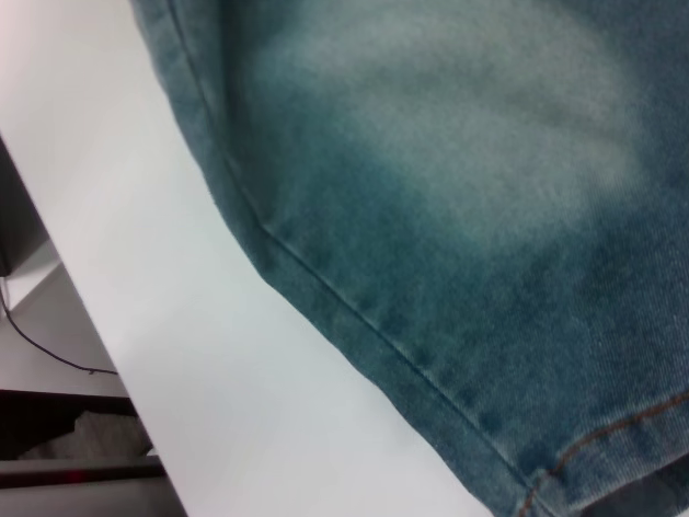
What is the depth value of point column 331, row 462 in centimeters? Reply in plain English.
The camera depth at point column 331, row 462 is 27.8 cm.
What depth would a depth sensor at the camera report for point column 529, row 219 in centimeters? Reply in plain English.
Relative to the camera, point column 529, row 219 sits at a depth of 24.0 cm.
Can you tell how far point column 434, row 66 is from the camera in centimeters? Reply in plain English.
The range from the camera to point column 434, row 66 is 26.5 cm.
